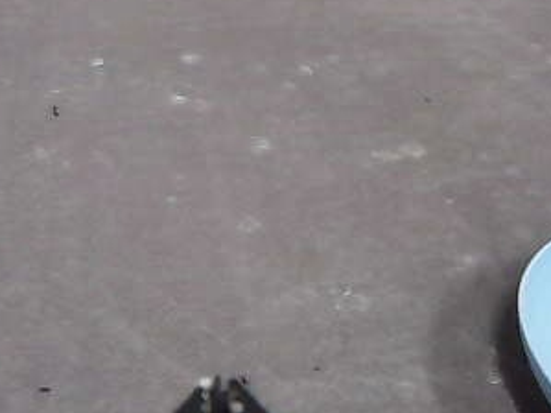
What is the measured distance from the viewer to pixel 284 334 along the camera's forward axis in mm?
330

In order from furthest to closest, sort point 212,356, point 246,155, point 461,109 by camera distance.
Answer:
point 461,109 > point 246,155 > point 212,356

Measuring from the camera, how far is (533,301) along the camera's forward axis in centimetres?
33.4

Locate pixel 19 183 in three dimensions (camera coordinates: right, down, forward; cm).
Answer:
(-13.0, -1.2, 42.0)

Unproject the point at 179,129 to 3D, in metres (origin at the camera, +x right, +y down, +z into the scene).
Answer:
(-0.056, -0.045, 0.486)

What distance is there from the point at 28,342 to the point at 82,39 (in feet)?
1.118

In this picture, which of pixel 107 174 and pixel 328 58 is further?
pixel 328 58

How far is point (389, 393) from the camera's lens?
305mm

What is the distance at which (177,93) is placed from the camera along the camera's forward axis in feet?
1.741

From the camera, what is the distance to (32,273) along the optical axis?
35.2 cm

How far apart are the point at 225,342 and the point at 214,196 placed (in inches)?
4.54

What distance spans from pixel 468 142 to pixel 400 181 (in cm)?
6.8

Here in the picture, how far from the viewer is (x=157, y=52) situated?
0.590 metres

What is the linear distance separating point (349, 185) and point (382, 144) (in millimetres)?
55

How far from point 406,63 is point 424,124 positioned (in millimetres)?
97

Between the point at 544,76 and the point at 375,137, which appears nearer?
the point at 375,137

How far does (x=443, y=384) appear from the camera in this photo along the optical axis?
12.30 inches

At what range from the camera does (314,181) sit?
1.445ft

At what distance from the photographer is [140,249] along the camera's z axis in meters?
0.375

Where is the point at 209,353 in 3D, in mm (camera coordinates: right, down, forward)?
(-25, 56, 317)

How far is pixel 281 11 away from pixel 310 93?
159mm

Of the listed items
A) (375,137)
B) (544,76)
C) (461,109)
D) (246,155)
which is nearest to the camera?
(246,155)

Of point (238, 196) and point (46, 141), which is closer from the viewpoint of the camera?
point (238, 196)
